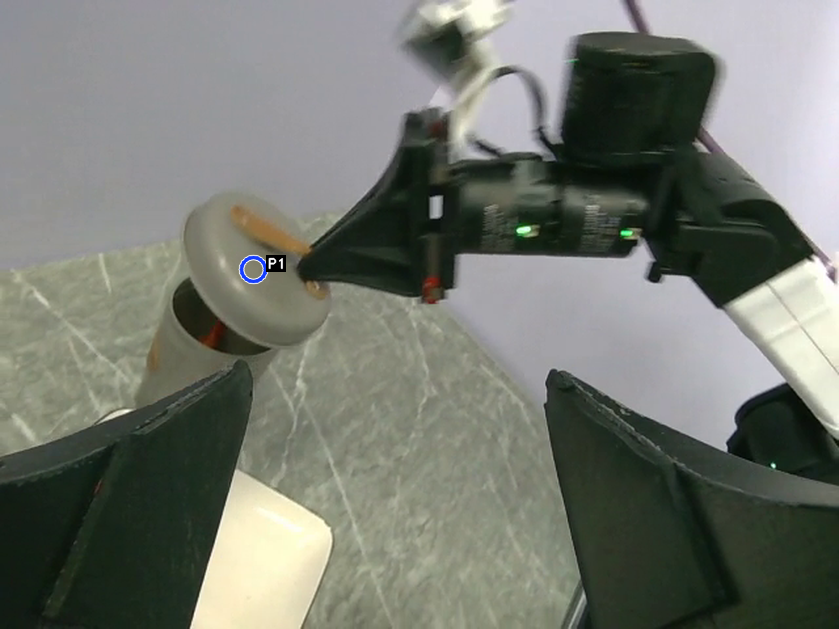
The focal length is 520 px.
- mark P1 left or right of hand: left
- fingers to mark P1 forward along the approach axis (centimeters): 13.3
